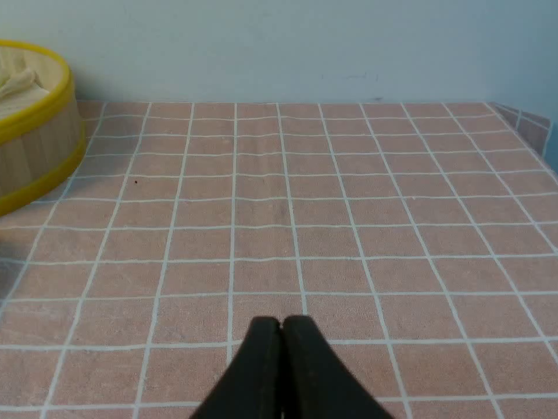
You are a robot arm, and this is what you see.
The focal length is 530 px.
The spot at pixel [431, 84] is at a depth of 0.609 metres.
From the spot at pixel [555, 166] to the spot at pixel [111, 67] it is 0.550 metres.
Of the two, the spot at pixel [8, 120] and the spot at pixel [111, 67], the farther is the spot at pixel [111, 67].
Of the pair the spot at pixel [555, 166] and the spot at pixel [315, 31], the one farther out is the spot at pixel [555, 166].
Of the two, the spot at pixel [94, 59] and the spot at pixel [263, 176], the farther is the spot at pixel [94, 59].
